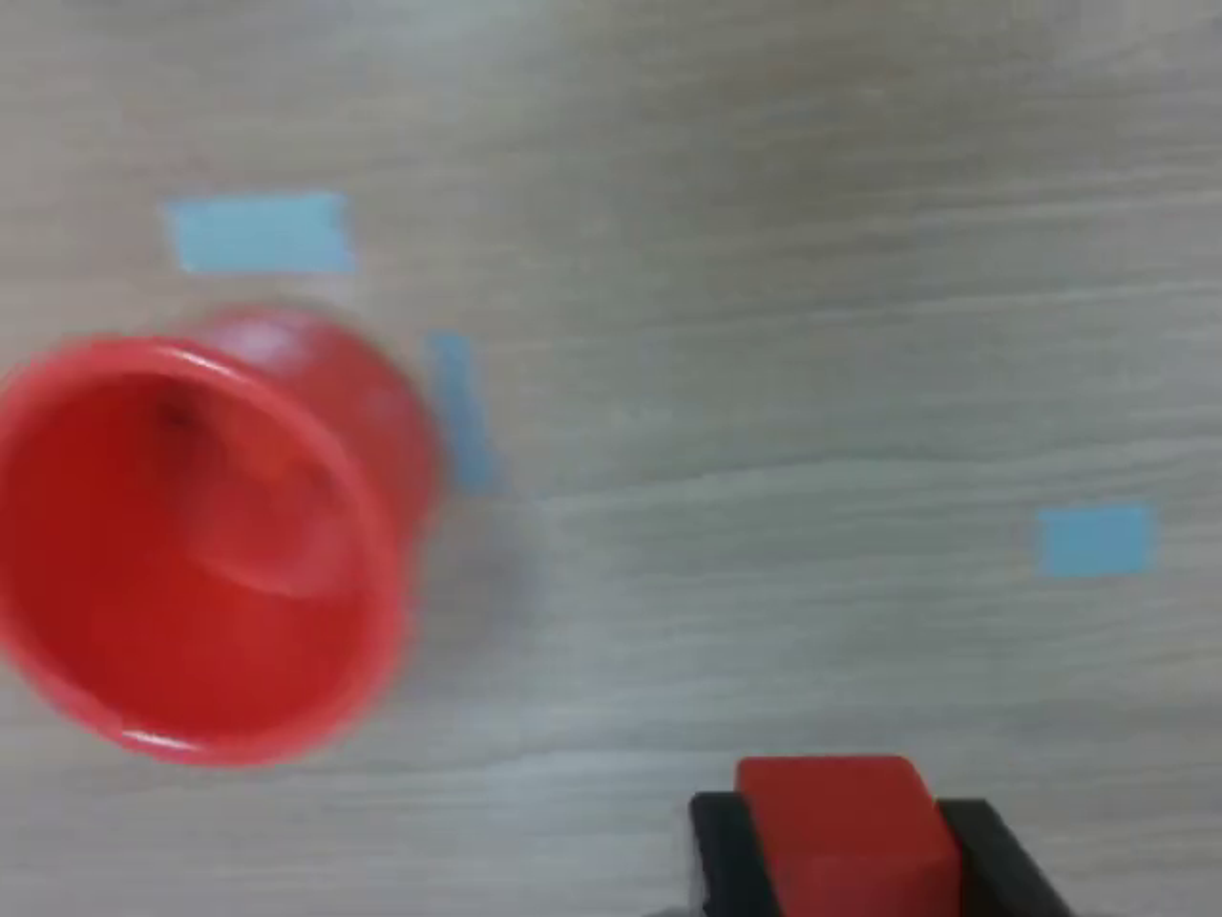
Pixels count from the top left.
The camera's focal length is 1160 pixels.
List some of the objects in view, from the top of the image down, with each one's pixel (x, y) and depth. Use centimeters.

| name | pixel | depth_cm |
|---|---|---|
| blue tape piece | [277, 234] | 29.0 |
| blue tape piece | [472, 463] | 30.8 |
| red cup | [207, 528] | 31.3 |
| blue tape piece | [1108, 539] | 30.0 |

